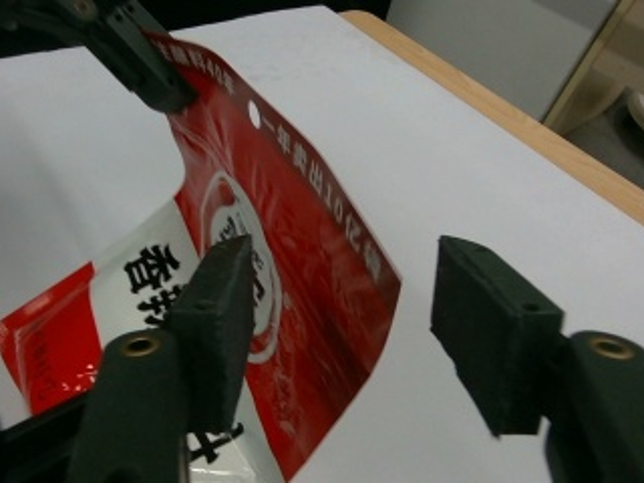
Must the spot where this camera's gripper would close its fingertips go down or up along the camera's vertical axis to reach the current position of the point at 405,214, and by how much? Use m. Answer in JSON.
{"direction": "up", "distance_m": 0.028}

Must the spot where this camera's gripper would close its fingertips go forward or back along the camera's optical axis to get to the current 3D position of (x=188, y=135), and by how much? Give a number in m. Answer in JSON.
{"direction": "forward", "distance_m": 0.072}

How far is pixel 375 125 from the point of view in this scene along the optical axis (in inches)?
16.37

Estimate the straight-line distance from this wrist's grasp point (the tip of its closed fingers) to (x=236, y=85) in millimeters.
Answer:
79

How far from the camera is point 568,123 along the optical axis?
1.54 metres

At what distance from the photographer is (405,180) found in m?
0.37

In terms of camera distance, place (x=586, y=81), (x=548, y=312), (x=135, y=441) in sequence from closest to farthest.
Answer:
(x=135, y=441) → (x=548, y=312) → (x=586, y=81)

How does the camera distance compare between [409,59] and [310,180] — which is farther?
[409,59]

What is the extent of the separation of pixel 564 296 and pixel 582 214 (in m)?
0.10

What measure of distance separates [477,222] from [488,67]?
1336 mm

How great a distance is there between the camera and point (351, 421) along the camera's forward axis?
0.765 ft

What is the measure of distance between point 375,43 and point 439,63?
0.09 metres

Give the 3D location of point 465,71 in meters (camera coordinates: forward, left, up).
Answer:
(1.541, -0.503, 0.596)

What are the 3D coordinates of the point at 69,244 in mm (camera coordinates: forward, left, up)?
(276, 164, -2)

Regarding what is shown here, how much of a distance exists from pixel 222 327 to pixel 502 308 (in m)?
0.05

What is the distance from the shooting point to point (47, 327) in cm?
21.9

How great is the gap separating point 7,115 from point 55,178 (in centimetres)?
9.1

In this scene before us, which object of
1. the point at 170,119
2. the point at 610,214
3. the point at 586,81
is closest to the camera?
the point at 170,119

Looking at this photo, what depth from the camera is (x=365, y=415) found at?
23.7cm

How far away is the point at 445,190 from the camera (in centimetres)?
37.1

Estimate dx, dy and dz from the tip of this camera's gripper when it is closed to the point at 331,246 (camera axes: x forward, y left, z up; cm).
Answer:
(2.6, 0.2, 0.5)

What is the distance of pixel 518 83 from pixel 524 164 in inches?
47.13

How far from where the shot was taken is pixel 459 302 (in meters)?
0.09

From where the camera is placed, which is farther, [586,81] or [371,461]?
[586,81]

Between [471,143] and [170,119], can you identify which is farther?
[471,143]

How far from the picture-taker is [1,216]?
0.925ft

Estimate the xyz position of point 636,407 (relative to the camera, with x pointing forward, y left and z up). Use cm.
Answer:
(5.6, -3.9, -2.1)
